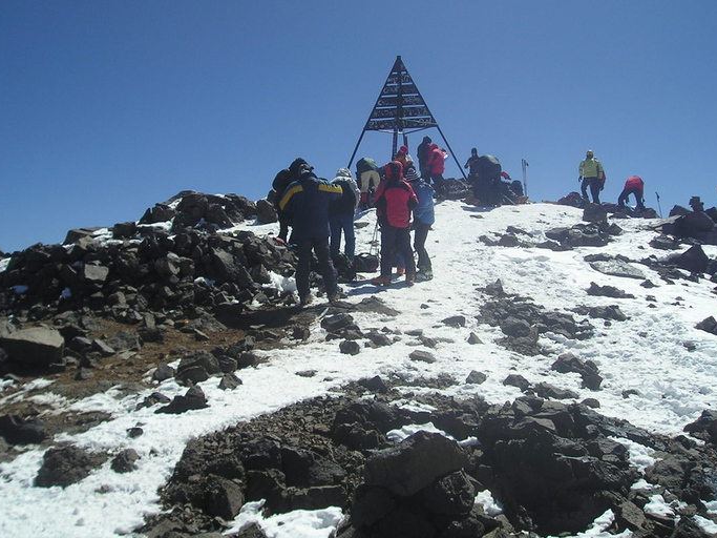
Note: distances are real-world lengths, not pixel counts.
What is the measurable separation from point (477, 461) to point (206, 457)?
2199mm

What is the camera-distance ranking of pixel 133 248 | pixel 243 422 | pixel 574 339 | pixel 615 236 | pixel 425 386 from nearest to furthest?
pixel 243 422 < pixel 425 386 < pixel 574 339 < pixel 133 248 < pixel 615 236

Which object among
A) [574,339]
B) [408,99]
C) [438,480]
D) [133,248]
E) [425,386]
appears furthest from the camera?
[408,99]

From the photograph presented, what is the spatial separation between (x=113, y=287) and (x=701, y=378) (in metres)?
8.31

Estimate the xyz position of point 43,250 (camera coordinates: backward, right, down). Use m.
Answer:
(-8.82, -5.71, -0.33)

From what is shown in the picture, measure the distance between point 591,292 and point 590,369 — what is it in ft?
13.6

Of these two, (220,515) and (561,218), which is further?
(561,218)

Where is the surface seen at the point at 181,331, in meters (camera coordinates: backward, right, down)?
(-7.03, -2.55, 0.90)

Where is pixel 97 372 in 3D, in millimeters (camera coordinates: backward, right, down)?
(-5587, -2994, 1184)

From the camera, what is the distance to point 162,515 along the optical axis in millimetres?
3411

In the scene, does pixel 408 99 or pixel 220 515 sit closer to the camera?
pixel 220 515

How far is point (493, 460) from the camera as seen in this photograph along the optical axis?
13.4ft

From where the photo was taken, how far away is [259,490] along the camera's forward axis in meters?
3.71

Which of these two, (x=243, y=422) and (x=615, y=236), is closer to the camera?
(x=243, y=422)

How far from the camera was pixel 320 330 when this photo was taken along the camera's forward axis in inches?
287

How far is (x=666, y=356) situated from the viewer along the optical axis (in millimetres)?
6687

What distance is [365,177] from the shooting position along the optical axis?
58.3ft

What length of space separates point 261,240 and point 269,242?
0.20 meters

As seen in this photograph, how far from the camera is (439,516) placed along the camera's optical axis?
3.35 metres

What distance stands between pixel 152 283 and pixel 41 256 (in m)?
2.15

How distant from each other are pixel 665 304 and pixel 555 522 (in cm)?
710

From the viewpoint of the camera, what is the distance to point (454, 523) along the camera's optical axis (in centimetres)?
329

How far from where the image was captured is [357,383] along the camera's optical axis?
5.38 meters
